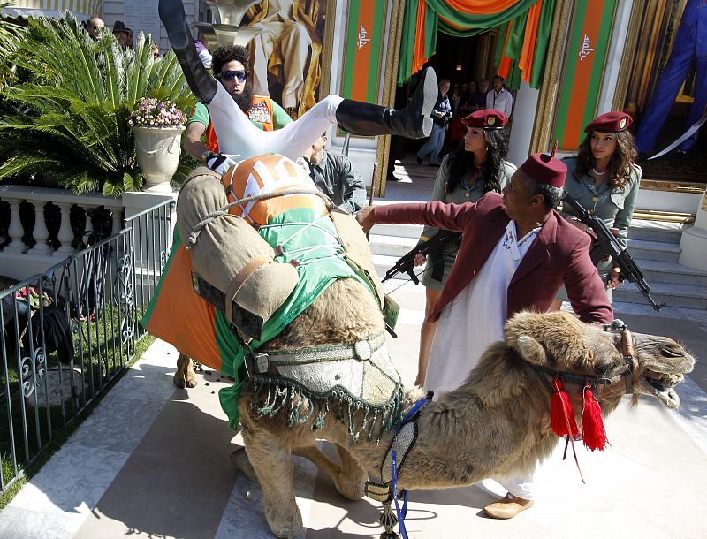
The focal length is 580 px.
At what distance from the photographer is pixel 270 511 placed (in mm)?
2957

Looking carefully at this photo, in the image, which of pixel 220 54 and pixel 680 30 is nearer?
pixel 220 54

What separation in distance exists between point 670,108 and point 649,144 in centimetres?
61

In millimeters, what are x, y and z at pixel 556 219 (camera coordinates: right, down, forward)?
(1058, -261, 3006)

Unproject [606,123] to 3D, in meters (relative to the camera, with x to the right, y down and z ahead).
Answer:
(1.80, -1.04, 4.09)

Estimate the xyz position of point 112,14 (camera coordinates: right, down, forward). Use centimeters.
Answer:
(-572, -606, 1370)

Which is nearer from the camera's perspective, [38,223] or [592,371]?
[592,371]

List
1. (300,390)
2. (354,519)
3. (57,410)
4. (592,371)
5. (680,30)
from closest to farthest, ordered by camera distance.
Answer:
1. (592,371)
2. (300,390)
3. (354,519)
4. (57,410)
5. (680,30)

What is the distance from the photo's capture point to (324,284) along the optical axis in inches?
103

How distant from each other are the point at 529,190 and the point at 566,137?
707 cm

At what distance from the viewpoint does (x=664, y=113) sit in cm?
902

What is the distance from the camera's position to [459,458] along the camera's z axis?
2.34 metres

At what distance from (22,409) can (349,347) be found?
6.51ft

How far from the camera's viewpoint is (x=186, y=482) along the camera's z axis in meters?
3.37

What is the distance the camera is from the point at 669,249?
8125 mm

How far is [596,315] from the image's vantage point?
2721 mm

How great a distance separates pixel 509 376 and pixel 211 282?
1.39m

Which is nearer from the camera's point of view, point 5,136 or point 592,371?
point 592,371

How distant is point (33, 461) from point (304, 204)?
2197mm

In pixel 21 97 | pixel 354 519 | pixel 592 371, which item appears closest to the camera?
pixel 592 371

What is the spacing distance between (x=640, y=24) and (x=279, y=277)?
338 inches

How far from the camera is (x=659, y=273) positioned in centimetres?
779

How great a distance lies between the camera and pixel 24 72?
22.4 feet
